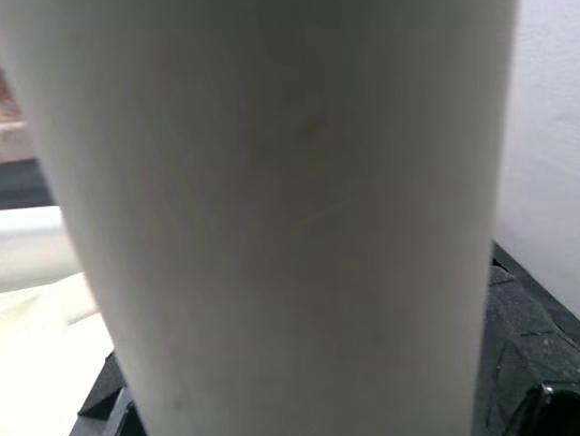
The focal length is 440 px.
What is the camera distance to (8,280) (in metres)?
0.337

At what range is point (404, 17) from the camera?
1.49 inches

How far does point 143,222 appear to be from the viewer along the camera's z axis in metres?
0.048

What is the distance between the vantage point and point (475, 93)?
4.3 cm

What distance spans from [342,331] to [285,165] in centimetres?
2.1

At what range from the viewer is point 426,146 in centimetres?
4.3

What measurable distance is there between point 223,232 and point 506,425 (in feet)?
0.167

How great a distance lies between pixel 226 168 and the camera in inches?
1.71

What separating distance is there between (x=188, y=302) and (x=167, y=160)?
17mm

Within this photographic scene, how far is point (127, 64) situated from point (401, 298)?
3.7 cm

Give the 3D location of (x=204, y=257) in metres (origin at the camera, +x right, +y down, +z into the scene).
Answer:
(-0.009, 0.004, 0.048)

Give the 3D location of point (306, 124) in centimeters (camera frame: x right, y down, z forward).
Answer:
(0.2, -0.9, 4.1)

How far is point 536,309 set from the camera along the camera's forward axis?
68 millimetres

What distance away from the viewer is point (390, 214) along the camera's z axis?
0.045 m

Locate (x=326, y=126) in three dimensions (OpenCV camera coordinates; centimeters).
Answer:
(0.3, -0.9, 4.1)

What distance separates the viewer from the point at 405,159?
4.3 centimetres

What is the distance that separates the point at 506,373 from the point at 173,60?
0.200ft

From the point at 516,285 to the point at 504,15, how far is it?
47 mm
